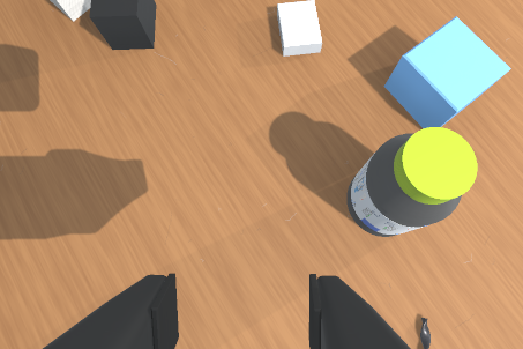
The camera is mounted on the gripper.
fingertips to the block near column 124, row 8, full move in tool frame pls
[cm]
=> left: 8.8, up: 8.6 and forward: 17.0
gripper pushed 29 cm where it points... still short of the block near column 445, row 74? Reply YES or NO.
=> NO.
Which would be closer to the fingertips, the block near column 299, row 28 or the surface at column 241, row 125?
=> surface at column 241, row 125
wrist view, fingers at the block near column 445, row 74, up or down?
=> up
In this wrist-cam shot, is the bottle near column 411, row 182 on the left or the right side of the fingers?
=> right
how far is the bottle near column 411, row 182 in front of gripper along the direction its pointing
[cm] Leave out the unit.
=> 7.0
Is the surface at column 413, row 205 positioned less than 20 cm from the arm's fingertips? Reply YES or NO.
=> YES.
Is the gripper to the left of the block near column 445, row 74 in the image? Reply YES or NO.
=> YES.
